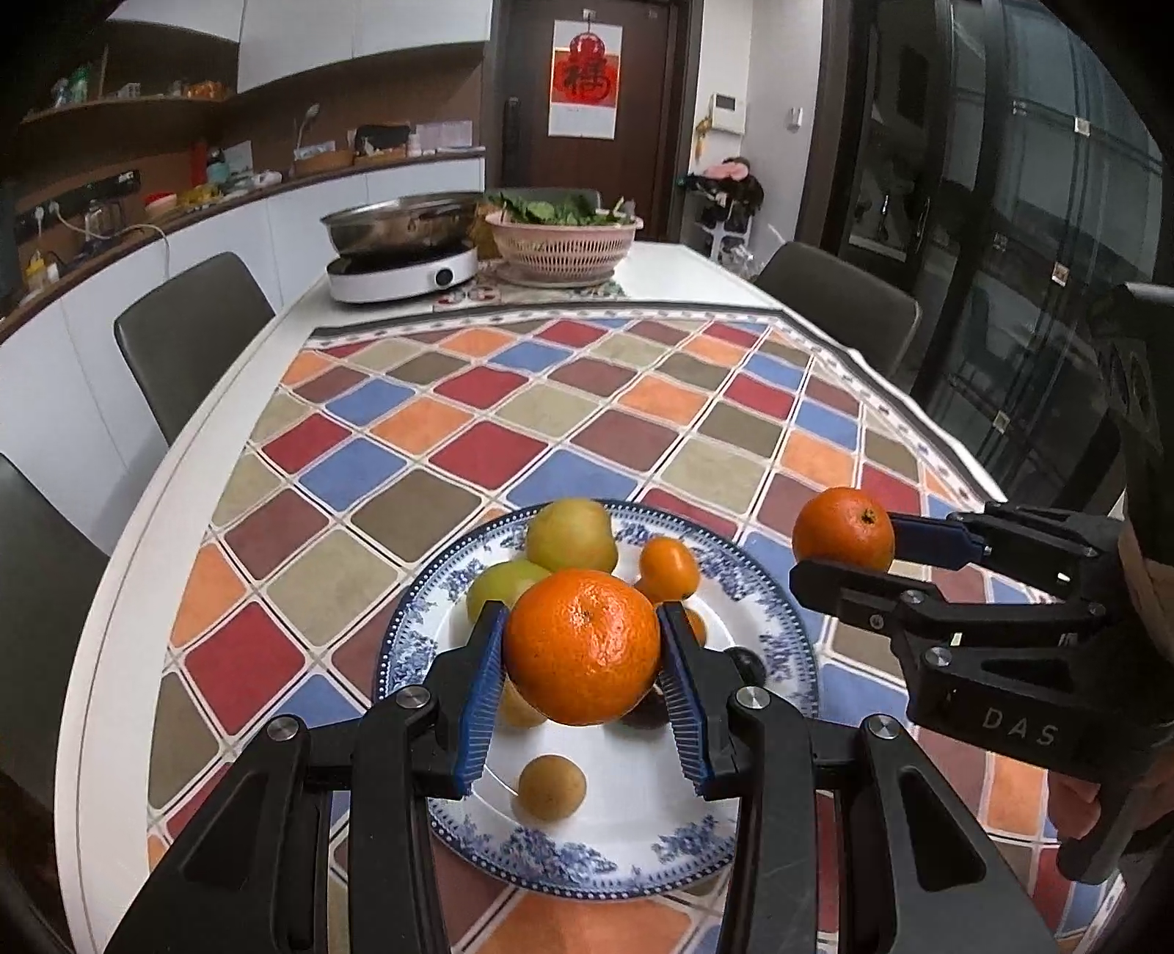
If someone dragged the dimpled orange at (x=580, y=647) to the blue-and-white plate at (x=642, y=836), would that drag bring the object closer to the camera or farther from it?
Farther
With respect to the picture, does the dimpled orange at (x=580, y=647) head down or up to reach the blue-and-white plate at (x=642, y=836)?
Down
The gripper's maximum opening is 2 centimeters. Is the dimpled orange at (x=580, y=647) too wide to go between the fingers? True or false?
True
